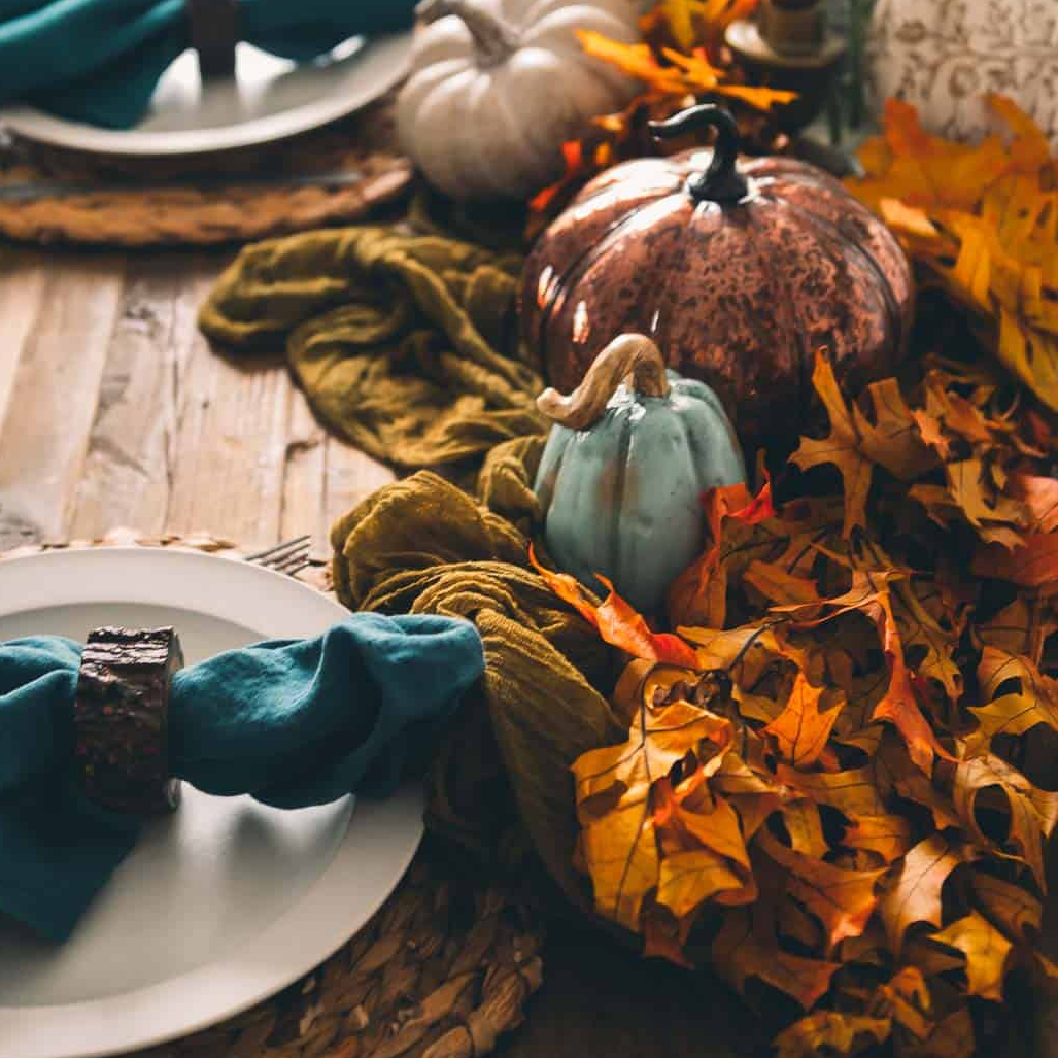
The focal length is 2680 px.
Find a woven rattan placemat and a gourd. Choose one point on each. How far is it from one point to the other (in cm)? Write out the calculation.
Woven rattan placemat: pixel (165, 189), depth ~ 176.6 cm
Gourd: pixel (721, 276), depth ~ 144.6 cm
Gap in the image plane ~ 33.6 cm
Depth gap = 176.6 - 144.6 = 32.0 cm
Total distance = sqrt(gap in the image plane**2 + depth gap**2) = sqrt(33.6**2 + 32.0**2) = 46.4 cm
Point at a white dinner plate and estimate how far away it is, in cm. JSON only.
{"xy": [236, 104], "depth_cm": 182.6}
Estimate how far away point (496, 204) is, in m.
1.73
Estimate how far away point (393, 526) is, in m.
1.37
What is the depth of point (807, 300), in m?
1.45
